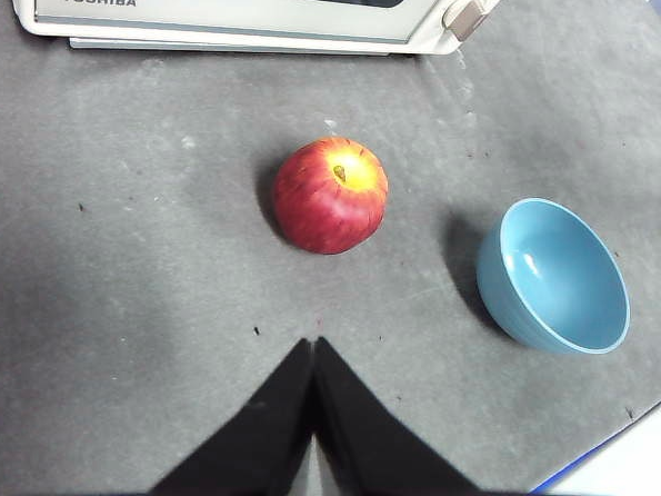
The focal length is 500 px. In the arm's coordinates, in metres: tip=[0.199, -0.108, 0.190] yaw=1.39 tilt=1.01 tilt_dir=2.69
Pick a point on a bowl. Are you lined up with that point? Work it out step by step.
Bowl: at (553, 275)
Spot straight below the gripper: (182, 469)
Offset right in the picture ~ 0.284 m
Offset up in the picture ~ 0.162 m
Picture right, in the arm's axes = (cos(yaw), sin(yaw)) = (cos(1.39), sin(1.39)) = (0.180, 0.984)
Picture up, in the arm's axes = (-sin(yaw), cos(yaw)) = (-0.984, 0.180)
Move = offset right * picture right + offset up * picture up = 0.284 * (0.180, 0.984) + 0.162 * (-0.984, 0.180) = (-0.108, 0.309) m
New position = tip + move = (0.199, -0.108) + (-0.108, 0.309) = (0.091, 0.201) m
Distance to move = sqrt((-0.108)**2 + 0.309**2) = 0.327 m
Lined up (within 0.02 m)? 0.327 >= 0.02, so no
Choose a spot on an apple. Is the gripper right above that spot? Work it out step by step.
Apple: at (331, 196)
Spot straight below the gripper: (182, 469)
Offset right in the picture ~ 0.055 m
Offset up in the picture ~ 0.140 m
Picture right, in the arm's axes = (cos(yaw), sin(yaw)) = (cos(1.39), sin(1.39)) = (0.180, 0.984)
Picture up, in the arm's axes = (-sin(yaw), cos(yaw)) = (-0.984, 0.180)
Move = offset right * picture right + offset up * picture up = 0.055 * (0.180, 0.984) + 0.140 * (-0.984, 0.180) = (-0.128, 0.079) m
New position = tip + move = (0.199, -0.108) + (-0.128, 0.079) = (0.071, -0.029) m
Distance to move = sqrt((-0.128)**2 + 0.079**2) = 0.150 m
Lined up (within 0.02 m)? 0.150 >= 0.02, so no
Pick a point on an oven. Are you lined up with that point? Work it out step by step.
Oven: at (251, 11)
Spot straight below the gripper: (182, 469)
Offset right in the picture ~ -0.007 m (measured in the arm's xy plane; from this camera angle, the point appears right of the landing spot)
Offset up in the picture ~ 0.280 m
Picture right, in the arm's axes = (cos(yaw), sin(yaw)) = (cos(1.39), sin(1.39)) = (0.180, 0.984)
Picture up, in the arm's axes = (-sin(yaw), cos(yaw)) = (-0.984, 0.180)
Move = offset right * picture right + offset up * picture up = -0.007 * (0.180, 0.984) + 0.280 * (-0.984, 0.180) = (-0.277, 0.044) m
New position = tip + move = (0.199, -0.108) + (-0.277, 0.044) = (-0.078, -0.064) m
Distance to move = sqrt((-0.277)**2 + 0.044**2) = 0.280 m
Lined up (within 0.02 m)? 0.280 >= 0.02, so no
